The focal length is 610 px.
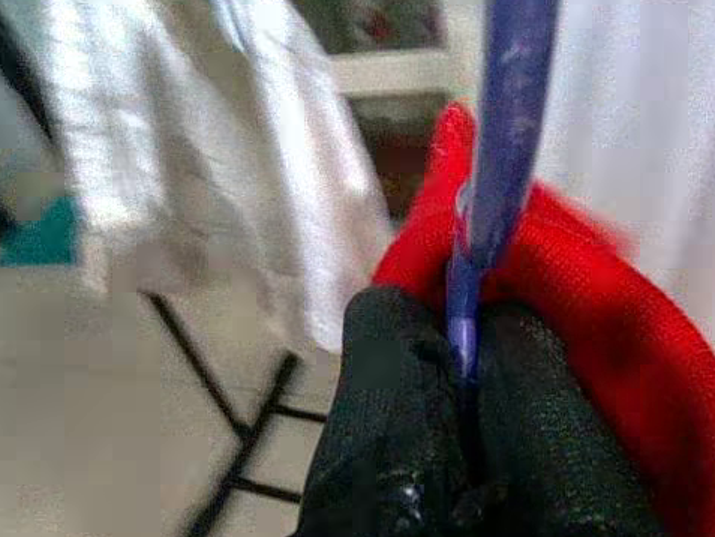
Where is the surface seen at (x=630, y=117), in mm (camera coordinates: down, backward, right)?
(-92, -357, 166)

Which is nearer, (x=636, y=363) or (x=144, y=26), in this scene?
(x=636, y=363)

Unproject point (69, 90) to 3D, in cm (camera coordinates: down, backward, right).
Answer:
(-11.6, -41.0, -18.8)

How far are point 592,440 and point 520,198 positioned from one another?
0.026 metres

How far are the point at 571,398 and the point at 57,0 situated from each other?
407mm

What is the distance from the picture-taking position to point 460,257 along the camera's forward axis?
7.7 centimetres

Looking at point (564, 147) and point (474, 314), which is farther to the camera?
point (564, 147)

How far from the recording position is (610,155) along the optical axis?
37.9 centimetres

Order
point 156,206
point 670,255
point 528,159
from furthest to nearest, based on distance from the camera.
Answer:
1. point 156,206
2. point 670,255
3. point 528,159

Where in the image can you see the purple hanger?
[508, 105]

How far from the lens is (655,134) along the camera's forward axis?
0.348m

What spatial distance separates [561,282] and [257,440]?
3.063ft

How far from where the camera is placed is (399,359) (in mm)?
69

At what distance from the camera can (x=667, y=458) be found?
0.245 ft

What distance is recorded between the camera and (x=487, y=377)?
0.071 meters

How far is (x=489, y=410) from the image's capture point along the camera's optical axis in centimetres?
6.7

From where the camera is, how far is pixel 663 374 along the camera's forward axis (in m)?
0.075
